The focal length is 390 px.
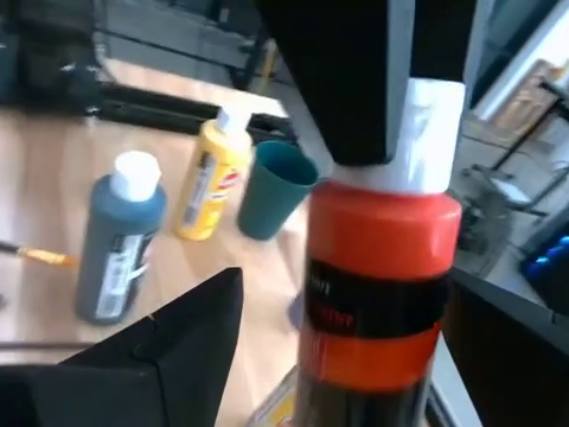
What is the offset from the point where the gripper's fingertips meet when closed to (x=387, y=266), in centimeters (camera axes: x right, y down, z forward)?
(0.3, -0.8, -3.3)

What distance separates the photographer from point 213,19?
3428mm

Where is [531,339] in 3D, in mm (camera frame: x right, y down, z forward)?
(43, 22, 63)

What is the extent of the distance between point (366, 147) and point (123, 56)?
2.755 metres

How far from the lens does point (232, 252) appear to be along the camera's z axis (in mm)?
463

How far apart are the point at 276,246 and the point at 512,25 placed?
17.534 feet

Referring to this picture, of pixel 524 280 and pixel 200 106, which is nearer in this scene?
pixel 200 106

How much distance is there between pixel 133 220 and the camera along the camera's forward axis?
0.263m

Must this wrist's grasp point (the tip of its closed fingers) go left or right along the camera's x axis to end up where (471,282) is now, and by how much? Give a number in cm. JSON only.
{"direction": "right", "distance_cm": 2.7}

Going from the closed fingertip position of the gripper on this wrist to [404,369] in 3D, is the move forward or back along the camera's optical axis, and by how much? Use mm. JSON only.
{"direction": "back", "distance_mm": 26}

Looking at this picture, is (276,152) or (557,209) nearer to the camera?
(276,152)

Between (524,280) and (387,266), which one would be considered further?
(524,280)

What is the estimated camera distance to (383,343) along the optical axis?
0.263 feet

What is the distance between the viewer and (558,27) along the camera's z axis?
4193 mm

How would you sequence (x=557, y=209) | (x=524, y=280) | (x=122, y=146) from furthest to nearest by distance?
(x=557, y=209) → (x=524, y=280) → (x=122, y=146)

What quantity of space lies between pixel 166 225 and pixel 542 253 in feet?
9.159

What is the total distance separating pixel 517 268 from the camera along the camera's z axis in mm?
2592

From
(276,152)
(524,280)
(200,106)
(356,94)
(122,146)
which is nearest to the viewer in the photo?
(356,94)

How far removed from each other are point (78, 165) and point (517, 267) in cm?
289.0

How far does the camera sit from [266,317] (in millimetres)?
415

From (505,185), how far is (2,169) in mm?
3592

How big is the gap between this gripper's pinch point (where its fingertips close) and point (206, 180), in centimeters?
30.4

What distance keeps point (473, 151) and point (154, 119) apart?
3988mm

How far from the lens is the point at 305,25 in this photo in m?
0.065

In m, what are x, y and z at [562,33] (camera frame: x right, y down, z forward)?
(3.186, -2.062, 4.169)

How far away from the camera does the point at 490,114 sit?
4990 mm

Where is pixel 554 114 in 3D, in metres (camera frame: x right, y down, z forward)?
(2.119, -0.779, 2.867)
